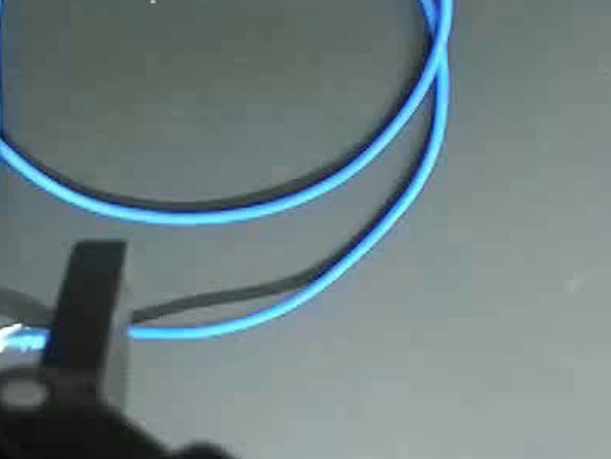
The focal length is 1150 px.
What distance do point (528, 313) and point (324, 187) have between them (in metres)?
0.15

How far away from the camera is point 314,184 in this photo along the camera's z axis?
0.61 m

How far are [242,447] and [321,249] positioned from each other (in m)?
0.16

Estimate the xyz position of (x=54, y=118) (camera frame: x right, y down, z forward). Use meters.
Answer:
(-0.129, -0.057, 0.582)

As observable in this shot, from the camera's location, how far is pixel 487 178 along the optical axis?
61.5cm

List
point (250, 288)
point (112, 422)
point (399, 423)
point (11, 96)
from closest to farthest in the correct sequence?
point (112, 422), point (11, 96), point (250, 288), point (399, 423)

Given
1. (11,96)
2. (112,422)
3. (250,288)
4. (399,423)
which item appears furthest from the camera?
(399,423)

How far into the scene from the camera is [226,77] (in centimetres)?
57.2

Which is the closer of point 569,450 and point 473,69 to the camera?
point 473,69

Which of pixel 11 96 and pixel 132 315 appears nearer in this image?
pixel 11 96

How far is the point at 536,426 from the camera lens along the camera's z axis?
727 mm

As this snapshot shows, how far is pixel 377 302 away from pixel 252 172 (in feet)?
0.37

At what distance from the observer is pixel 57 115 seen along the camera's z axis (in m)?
0.58

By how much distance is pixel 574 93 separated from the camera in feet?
1.92

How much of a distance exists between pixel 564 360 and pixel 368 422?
0.12m

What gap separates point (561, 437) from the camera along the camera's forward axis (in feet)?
2.41

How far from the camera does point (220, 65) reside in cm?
56.7

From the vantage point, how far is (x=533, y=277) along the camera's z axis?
0.66 meters

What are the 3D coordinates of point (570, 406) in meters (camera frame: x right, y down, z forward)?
(0.159, 0.106, 0.717)

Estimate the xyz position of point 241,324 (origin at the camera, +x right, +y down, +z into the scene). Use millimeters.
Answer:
(-37, 54, 659)

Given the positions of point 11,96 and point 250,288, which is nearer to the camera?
point 11,96

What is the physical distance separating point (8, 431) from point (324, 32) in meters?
0.47

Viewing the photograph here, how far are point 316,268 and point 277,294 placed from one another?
2.9 centimetres
